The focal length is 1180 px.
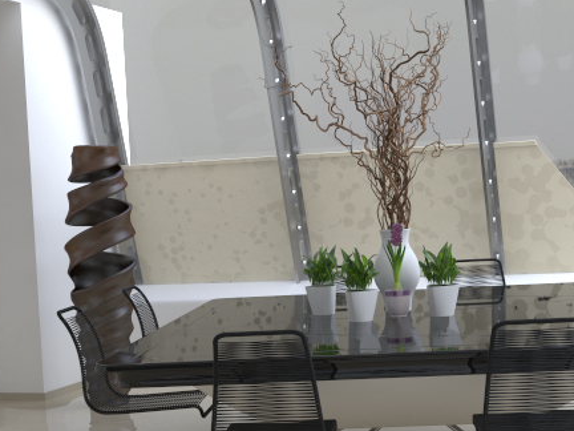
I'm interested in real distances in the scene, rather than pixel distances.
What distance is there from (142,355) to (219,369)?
71cm

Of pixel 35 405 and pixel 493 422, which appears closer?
pixel 493 422

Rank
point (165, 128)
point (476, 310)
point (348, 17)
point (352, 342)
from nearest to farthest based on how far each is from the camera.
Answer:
1. point (352, 342)
2. point (476, 310)
3. point (348, 17)
4. point (165, 128)

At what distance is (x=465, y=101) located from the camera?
343 inches

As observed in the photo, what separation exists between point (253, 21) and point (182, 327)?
3.71 meters

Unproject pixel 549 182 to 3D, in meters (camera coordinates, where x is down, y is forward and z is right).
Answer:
(-0.24, 8.63, 1.93)

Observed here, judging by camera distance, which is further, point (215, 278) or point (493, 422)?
point (215, 278)

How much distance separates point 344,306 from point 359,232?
2.64 m

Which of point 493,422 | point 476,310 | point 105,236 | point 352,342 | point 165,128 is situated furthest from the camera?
point 165,128

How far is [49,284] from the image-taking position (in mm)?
8819

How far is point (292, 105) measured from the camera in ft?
30.0

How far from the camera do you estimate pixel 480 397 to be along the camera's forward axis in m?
5.06

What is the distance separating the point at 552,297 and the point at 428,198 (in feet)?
8.37

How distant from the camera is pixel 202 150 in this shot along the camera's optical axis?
9.52m

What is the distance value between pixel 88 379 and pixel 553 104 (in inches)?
175

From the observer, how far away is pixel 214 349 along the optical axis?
425 cm

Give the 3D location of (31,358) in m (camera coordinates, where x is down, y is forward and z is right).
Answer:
(1.05, 8.70, -1.88)

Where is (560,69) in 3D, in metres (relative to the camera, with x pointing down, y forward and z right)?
(-1.04, 8.43, 1.96)

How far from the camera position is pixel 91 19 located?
938 centimetres

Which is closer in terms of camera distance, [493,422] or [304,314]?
[493,422]

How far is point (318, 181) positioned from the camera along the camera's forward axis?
9.20m

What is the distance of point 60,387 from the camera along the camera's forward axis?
8.87 meters

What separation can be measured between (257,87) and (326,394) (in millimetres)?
4520
